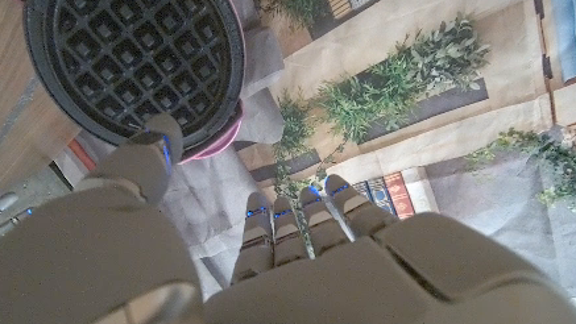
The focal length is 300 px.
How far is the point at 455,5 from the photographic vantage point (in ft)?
1.419

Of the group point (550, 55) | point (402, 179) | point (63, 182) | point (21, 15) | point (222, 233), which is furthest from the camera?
point (63, 182)

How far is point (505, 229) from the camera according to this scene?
0.538m

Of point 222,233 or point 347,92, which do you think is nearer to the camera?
point 347,92

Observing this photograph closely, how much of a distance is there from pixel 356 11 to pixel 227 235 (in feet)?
1.840

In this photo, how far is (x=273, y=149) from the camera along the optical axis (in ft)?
1.988

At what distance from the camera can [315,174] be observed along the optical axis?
0.595 m

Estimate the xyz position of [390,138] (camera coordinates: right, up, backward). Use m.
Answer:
(0.182, 0.035, -0.534)

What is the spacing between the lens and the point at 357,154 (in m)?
0.561

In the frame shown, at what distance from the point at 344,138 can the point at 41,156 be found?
0.713 meters

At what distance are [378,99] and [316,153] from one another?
143 mm

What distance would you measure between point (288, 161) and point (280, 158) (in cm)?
1.9

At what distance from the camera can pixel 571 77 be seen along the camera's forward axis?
1.386 ft

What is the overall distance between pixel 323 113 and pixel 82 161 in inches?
28.09

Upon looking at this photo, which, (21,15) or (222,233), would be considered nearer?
(21,15)

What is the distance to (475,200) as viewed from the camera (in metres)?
0.528

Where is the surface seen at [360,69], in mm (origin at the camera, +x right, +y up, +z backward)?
(117, 136, -495)

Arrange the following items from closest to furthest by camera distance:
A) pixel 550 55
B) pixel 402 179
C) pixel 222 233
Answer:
pixel 550 55
pixel 402 179
pixel 222 233

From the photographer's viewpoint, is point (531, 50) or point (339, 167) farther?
point (339, 167)

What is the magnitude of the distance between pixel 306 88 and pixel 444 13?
0.222 meters

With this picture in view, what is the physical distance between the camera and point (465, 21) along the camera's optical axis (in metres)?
0.435

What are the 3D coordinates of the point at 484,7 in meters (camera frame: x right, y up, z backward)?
(0.265, 0.190, -0.422)

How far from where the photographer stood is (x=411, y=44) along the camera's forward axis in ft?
1.530
